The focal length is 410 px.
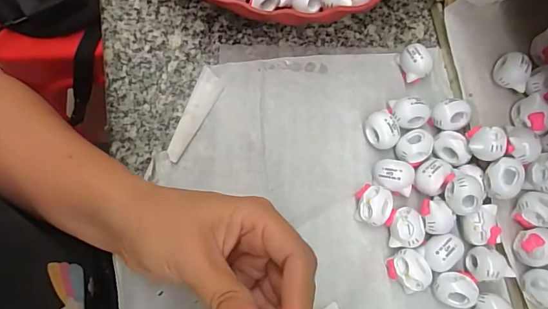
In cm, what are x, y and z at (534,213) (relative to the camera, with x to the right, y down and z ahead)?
(15.4, 3.5, 23.9)

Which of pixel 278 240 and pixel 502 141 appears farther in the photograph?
pixel 502 141

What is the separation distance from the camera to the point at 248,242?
0.650 feet

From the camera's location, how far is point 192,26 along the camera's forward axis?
12.06 inches

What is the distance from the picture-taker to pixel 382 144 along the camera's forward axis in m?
0.271

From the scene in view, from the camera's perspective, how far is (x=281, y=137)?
0.280 m

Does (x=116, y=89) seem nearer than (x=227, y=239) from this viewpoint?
No

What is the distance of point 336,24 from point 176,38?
121mm

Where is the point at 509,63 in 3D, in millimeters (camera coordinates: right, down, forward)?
(153, -59, 264)

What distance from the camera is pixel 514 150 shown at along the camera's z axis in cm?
24.7

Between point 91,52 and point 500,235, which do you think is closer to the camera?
point 500,235

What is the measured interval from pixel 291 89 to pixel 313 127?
0.103 feet

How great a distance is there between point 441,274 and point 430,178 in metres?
0.059

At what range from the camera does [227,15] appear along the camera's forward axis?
1.006 ft

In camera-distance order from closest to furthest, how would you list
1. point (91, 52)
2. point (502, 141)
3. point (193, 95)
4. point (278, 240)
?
1. point (278, 240)
2. point (502, 141)
3. point (193, 95)
4. point (91, 52)

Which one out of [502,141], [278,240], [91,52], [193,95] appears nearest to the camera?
[278,240]

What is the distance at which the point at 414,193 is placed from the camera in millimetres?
270

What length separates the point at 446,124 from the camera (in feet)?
0.890

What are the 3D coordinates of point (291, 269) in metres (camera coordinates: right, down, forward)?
(0.008, 0.049, 0.173)

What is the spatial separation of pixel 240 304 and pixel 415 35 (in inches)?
9.43

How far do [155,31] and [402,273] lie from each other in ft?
0.789

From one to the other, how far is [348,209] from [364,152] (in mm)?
42

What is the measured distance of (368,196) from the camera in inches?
10.09
